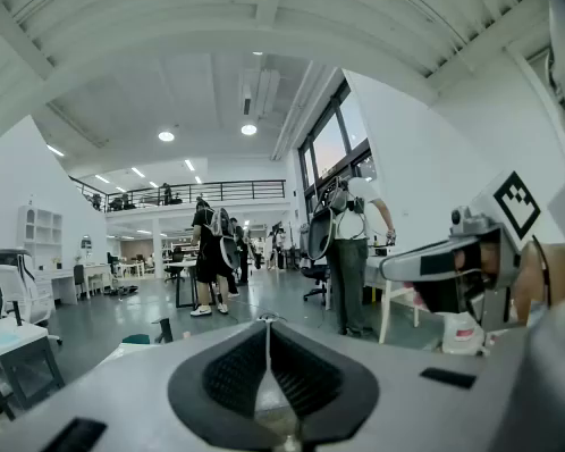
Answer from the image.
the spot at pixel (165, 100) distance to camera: 415.0 cm
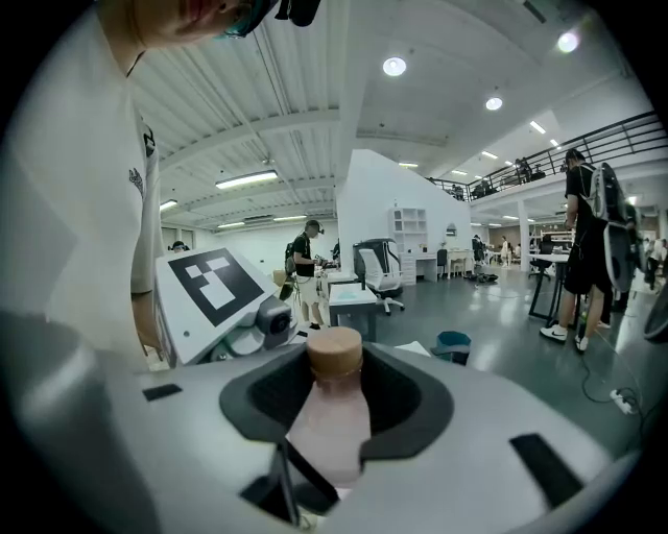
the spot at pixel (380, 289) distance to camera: 203.4 cm
